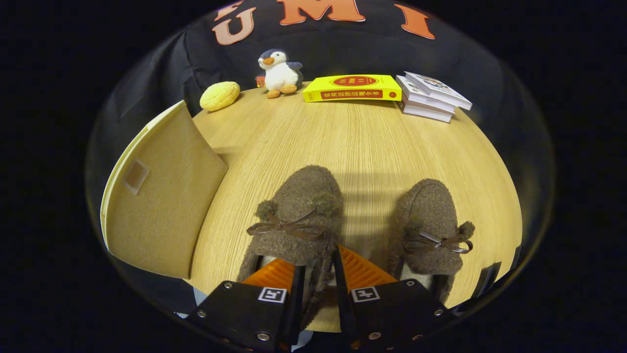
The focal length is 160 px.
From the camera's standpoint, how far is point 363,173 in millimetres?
235

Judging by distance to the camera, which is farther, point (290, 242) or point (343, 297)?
point (290, 242)

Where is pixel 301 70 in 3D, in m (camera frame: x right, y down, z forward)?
(-0.077, -0.580, 0.553)

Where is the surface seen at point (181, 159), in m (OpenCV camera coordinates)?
(-0.189, -0.038, 0.160)

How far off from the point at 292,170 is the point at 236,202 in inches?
4.27

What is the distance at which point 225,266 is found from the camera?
164 millimetres

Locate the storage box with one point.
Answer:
[161,196]

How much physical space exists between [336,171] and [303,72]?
0.643m

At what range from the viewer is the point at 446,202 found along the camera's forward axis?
124mm

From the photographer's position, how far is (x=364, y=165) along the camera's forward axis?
0.798 ft

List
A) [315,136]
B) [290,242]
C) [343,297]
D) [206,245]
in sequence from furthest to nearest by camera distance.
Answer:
[315,136] > [206,245] > [290,242] > [343,297]

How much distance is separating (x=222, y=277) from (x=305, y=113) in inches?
16.38

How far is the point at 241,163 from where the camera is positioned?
0.922 feet

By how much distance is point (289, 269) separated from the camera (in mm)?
99

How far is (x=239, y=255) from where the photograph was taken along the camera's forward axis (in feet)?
0.570

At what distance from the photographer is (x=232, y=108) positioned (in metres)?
0.471

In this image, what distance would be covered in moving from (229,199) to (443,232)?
0.285 m
